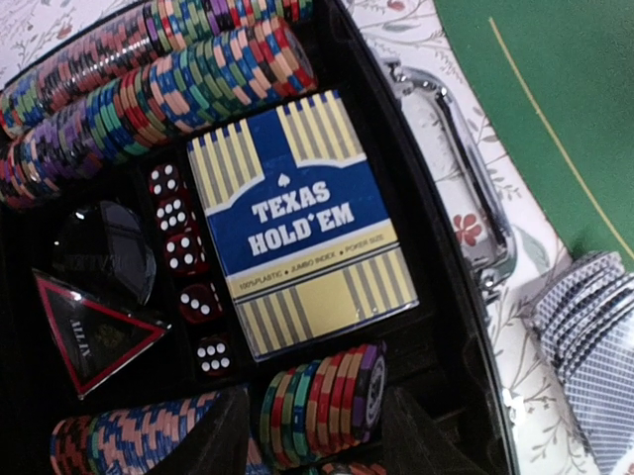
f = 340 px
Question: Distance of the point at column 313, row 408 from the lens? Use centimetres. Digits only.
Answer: 9.9

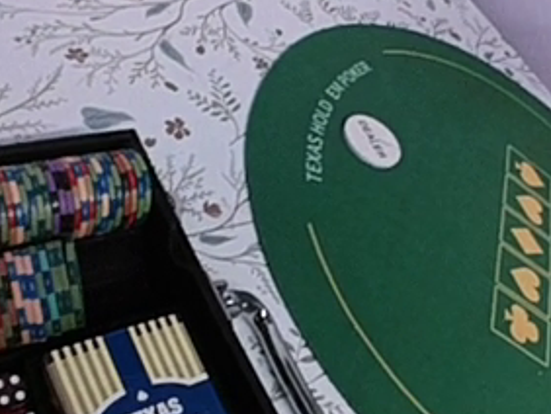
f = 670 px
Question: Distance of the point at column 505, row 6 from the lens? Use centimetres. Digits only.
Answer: 79.7

